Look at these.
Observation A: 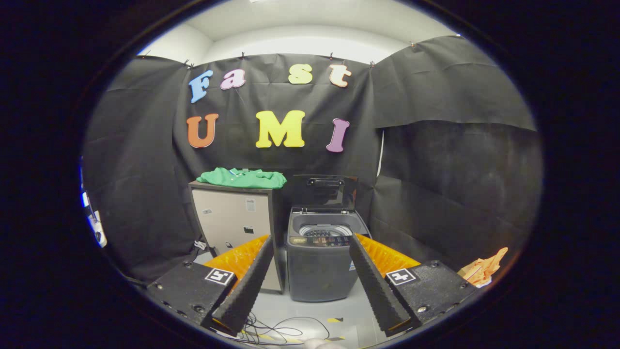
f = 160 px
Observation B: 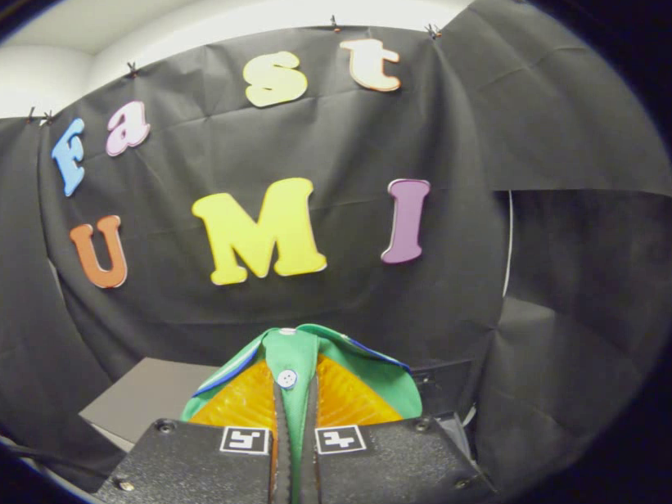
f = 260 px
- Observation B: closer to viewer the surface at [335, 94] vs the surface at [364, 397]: the surface at [364, 397]
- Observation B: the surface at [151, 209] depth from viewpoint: 67.1 cm
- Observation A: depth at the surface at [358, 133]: 116.6 cm
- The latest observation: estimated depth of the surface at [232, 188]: 67.8 cm
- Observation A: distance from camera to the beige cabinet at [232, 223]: 56.2 cm
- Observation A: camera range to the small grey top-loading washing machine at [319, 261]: 59.3 cm
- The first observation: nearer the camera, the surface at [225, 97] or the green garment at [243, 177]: the green garment at [243, 177]
